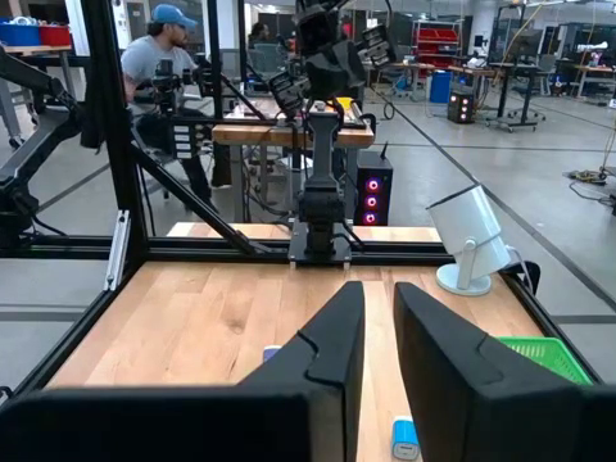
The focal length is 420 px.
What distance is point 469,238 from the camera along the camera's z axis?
689 mm

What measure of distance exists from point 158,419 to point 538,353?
0.614 meters

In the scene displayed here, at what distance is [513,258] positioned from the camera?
725mm

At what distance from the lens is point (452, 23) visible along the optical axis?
5.026 m

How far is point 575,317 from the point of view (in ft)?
6.532

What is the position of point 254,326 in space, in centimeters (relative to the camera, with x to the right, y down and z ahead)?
(-8.1, 14.9, 66.3)

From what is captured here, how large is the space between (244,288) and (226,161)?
1.637m

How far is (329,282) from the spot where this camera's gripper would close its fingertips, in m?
0.676

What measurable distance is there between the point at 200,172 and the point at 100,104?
148.9cm

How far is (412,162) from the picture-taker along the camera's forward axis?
4.201 m

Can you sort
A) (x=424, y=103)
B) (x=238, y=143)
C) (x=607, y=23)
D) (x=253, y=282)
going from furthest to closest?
(x=424, y=103), (x=607, y=23), (x=238, y=143), (x=253, y=282)

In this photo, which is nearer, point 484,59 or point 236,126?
point 236,126

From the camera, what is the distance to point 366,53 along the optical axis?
1.910 ft

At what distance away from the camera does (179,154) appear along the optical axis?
2.134 metres

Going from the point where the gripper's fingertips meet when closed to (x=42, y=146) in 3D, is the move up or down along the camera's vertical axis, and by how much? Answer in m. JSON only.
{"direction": "up", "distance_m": 0.186}

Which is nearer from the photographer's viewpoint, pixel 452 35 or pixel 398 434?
pixel 398 434

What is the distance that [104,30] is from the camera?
0.681m

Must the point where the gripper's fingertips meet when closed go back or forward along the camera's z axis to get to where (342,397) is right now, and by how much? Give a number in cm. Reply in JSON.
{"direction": "back", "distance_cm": 5.0}

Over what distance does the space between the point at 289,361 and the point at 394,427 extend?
0.460 metres

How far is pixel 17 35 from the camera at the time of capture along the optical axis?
4.401 m

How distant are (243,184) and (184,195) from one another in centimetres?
134.5

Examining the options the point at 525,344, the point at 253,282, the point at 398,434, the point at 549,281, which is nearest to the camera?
the point at 398,434

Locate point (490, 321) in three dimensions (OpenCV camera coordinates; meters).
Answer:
(0.303, 0.150, 0.666)

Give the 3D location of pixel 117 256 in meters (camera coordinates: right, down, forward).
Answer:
(-0.340, 0.045, 0.779)

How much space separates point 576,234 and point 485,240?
2.711 meters

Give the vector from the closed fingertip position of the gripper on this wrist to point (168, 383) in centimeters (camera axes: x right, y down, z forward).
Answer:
(-20.0, 18.1, 45.2)

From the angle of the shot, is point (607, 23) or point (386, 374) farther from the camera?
point (607, 23)
